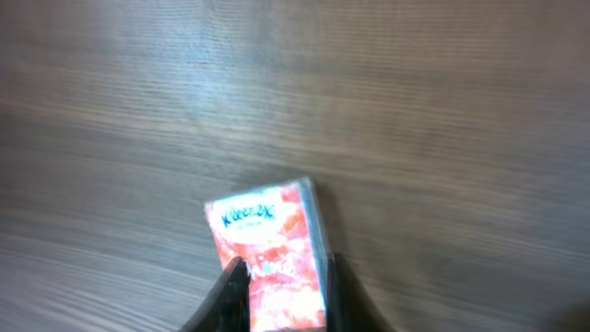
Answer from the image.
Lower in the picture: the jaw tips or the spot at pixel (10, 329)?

In the picture, the spot at pixel (10, 329) appears lower than the jaw tips.

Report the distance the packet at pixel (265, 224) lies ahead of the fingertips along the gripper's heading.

Depth-wise, along the approach, the packet at pixel (265, 224) lies in front of the fingers by 3 cm.

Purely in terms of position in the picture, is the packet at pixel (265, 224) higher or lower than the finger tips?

The packet at pixel (265, 224) is higher in the picture.

